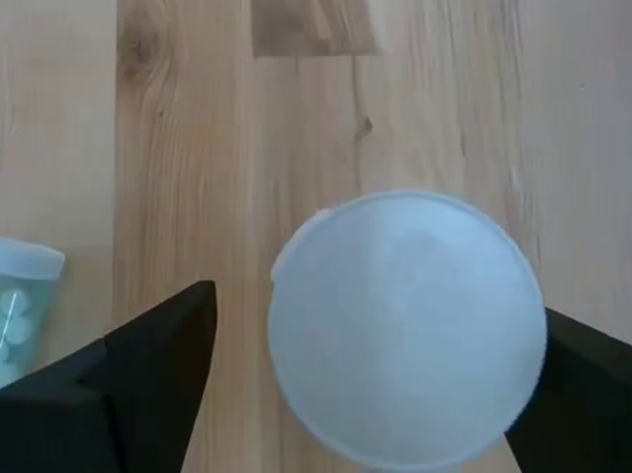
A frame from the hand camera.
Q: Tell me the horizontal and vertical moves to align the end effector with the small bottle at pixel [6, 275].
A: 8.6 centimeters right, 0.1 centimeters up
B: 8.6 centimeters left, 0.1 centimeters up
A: B
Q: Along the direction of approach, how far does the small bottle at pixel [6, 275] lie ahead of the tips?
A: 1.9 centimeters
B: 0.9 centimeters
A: B
